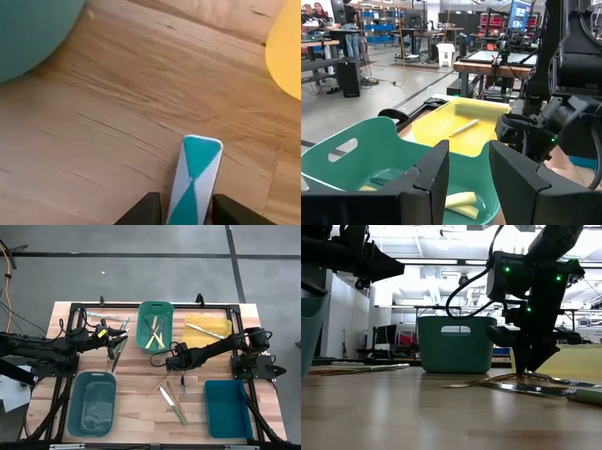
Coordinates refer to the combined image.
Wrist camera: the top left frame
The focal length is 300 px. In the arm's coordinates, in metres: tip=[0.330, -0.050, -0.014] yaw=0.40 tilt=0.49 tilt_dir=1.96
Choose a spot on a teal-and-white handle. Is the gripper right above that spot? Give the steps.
Teal-and-white handle: pixel (190, 185)
Going straight down, the gripper lands at: (190, 203)
Gap right in the picture ≈ -0.001 m
Gap up in the picture ≈ 0.006 m
Picture right, in the arm's axes = (cos(yaw), sin(yaw)) = (cos(0.40), sin(0.40)) = (0.921, 0.389)
Picture up, in the arm's axes = (-sin(yaw), cos(yaw)) = (-0.389, 0.921)
Move = gap right × picture right + gap up × picture up = -0.001 × (0.921, 0.389) + 0.006 × (-0.389, 0.921) = (-0.003, 0.005) m
Target = tip + move = (0.330, -0.050) + (-0.003, 0.005) = (0.327, -0.045) m
Distance to move = √((-0.003)² + 0.005²) = 0.006 m
Lined up (within 0.02 m)? 0.006 < 0.02, so yes
